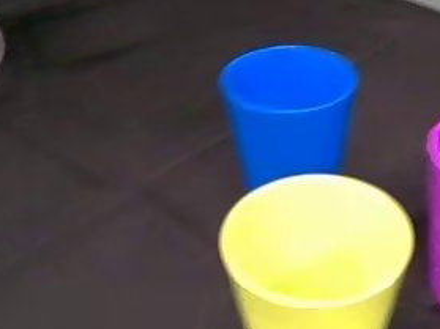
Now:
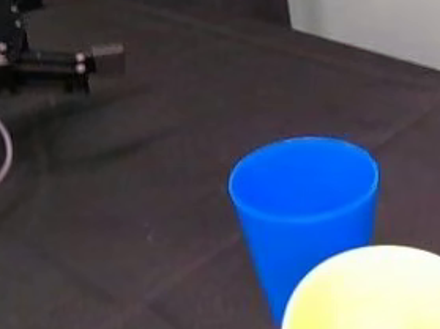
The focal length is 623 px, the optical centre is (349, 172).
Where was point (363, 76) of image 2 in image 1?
[338, 1]
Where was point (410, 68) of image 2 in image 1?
out of view
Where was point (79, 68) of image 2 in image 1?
out of view
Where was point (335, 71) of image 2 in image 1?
out of view
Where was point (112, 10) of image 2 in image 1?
out of view
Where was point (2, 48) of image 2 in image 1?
out of view
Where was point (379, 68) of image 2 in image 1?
out of view
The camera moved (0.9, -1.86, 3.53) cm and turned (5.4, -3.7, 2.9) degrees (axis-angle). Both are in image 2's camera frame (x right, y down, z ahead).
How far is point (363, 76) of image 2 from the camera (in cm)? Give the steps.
In image 1: (338, 1)
Lens distortion: small
With the camera's turn undone = (338, 1) rotated by (-5.4, 3.7, -2.9) degrees = (371, 62)
Disparity in y = 62 - 76 = -14 px
Pixels from centre = 62 - 172 = -110 px
Depth = (focal length * move down - pixels from centre * move ahead) / disparity = (623 * (-1.86) - (-110) * 3.53) / (-14) = (-1158.78 - (-388.3)) / (-14) = -770.48 / (-14) = 55.0 cm
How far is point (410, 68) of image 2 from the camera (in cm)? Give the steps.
In image 1: out of view, so can't triangulate
Estimated depth: about 56.3 cm
